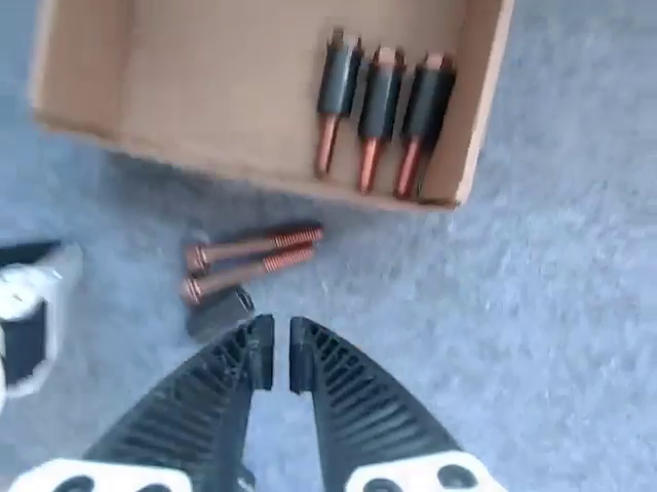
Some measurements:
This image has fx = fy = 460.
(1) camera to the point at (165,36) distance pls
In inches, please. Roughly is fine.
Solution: Roughly 10 inches.
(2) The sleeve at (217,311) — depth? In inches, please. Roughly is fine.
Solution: About 10 inches.
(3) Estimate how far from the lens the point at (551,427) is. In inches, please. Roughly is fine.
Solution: About 10 inches from the camera.
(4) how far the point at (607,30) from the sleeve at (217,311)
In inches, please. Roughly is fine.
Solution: Estimated: 10 inches.
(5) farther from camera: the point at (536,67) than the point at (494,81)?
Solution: Yes.
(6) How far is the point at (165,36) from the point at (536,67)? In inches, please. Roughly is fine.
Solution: Looks like 8 inches.
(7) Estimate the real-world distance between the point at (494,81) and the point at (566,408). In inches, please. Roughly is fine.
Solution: That's roughly 7 inches.
